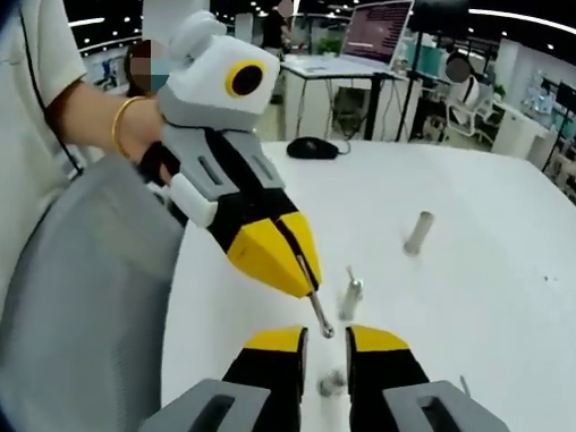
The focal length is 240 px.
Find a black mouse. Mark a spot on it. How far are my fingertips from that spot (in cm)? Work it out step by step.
Where the fingertips would meet: pixel (326, 331), depth ≈ 12.5 cm
Black mouse: pixel (305, 147), depth ≈ 48.1 cm
Ahead = object depth - fingertip depth = 48.1 - 12.5 = 35.6 cm
Right of the fingertips ≈ -3.2 cm
Down from the fingertips ≈ -21.3 cm
Distance = sqrt(ahead^2 + right^2 + down^2) = sqrt(35.6^2 + (-3.2)^2 + (-21.3)^2) = 41.6 cm
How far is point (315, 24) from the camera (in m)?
3.856
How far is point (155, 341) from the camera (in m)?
0.219
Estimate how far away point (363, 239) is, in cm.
33.1
